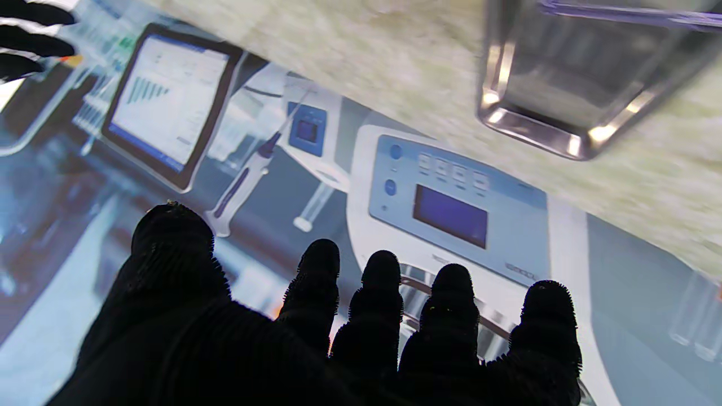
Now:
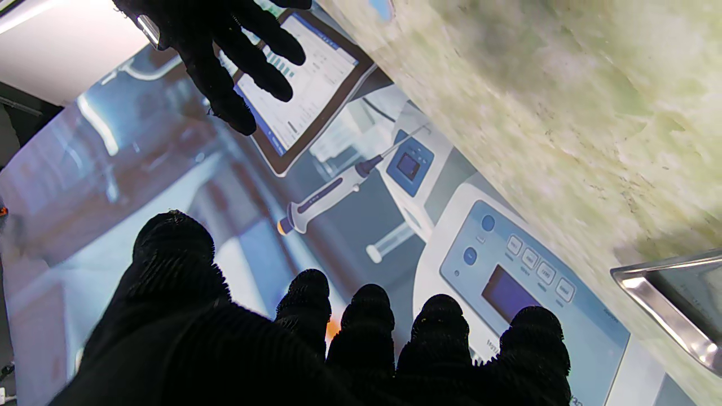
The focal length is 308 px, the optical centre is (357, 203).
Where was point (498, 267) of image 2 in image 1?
[418, 186]
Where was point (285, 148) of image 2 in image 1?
[182, 162]
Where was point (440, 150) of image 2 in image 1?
[331, 104]
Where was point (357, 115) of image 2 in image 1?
[244, 105]
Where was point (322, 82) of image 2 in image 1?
[199, 86]
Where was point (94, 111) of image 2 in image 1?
out of view
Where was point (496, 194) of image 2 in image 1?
[394, 123]
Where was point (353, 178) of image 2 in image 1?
[259, 163]
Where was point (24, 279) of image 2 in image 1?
out of view
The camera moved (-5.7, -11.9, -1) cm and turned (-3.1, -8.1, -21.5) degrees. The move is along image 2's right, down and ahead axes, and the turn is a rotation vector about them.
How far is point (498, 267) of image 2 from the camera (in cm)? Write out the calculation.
Same point in image 1: (418, 186)
Lens distortion: small
Corrected for the turn = (418, 186) rotated by (3.1, 8.1, 21.5) degrees = (469, 201)
Shift in y = 201 - 267 = -66 px
Pixels from centre = 201 - 203 = -2 px
Depth = (focal length × move down - pixels from centre × move ahead) / shift = (308 × (-11.9) - (-2) × (-1)) / (-66) = (-3665.2 - 2) / (-66) = -3667.2 / (-66) = 55.6 cm
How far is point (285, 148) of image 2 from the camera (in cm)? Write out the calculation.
Same point in image 1: (182, 162)
Lens distortion: small
Corrected for the turn = (182, 162) rotated by (3.1, 8.1, 21.5) degrees = (261, 98)
Shift in y = 98 - 148 = -50 px
Pixels from centre = 98 - 203 = -105 px
Depth = (focal length × move down - pixels from centre × move ahead) / shift = (308 × (-11.9) - (-105) × (-1)) / (-50) = (-3665.2 - 105) / (-50) = -3770.2 / (-50) = 75.4 cm
